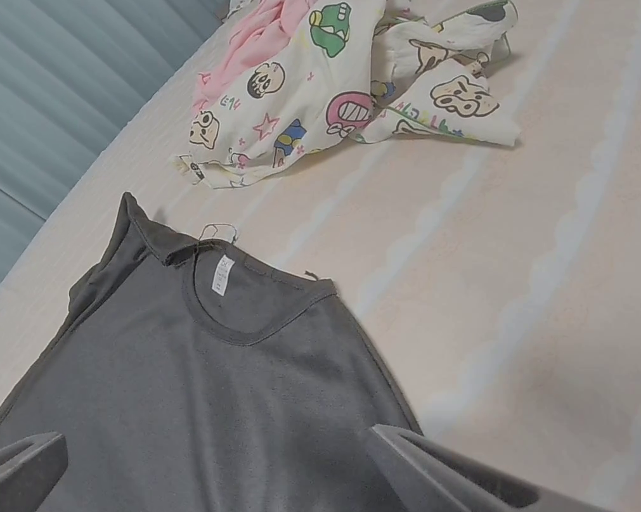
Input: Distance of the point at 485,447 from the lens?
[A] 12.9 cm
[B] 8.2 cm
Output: A
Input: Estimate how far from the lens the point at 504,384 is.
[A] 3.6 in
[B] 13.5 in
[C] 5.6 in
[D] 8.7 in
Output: C
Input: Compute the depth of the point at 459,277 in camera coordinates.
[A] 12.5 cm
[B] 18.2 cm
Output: B
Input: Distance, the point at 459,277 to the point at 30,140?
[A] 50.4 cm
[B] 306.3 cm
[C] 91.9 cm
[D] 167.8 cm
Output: D
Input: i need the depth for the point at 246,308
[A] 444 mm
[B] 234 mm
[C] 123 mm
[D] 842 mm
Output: B
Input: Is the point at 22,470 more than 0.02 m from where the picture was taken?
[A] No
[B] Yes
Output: B
